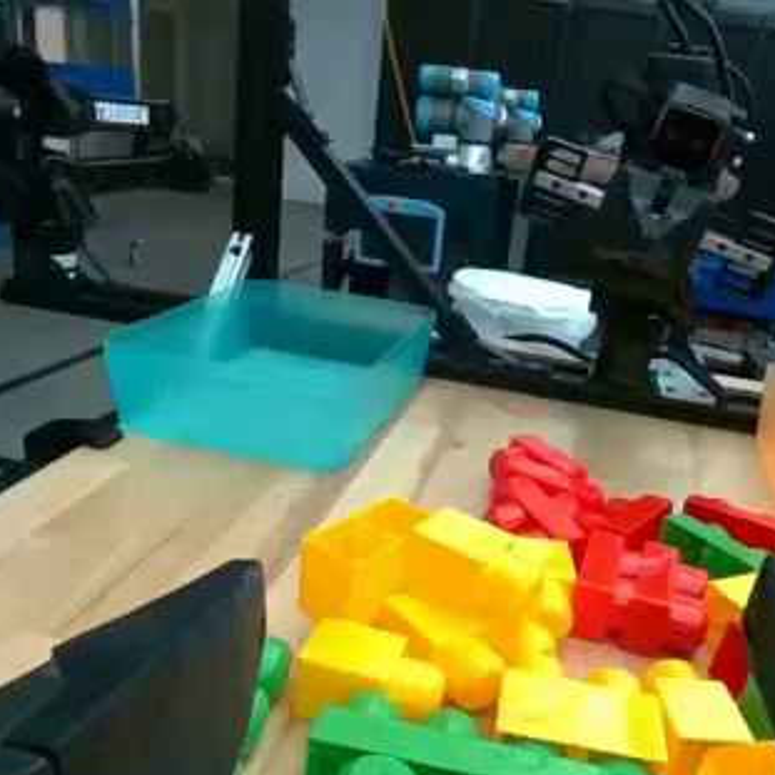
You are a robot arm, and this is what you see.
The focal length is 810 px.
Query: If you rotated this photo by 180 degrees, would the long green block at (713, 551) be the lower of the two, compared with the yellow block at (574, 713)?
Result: yes
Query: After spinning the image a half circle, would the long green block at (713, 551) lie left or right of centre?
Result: left
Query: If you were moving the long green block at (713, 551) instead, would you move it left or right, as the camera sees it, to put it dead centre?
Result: left
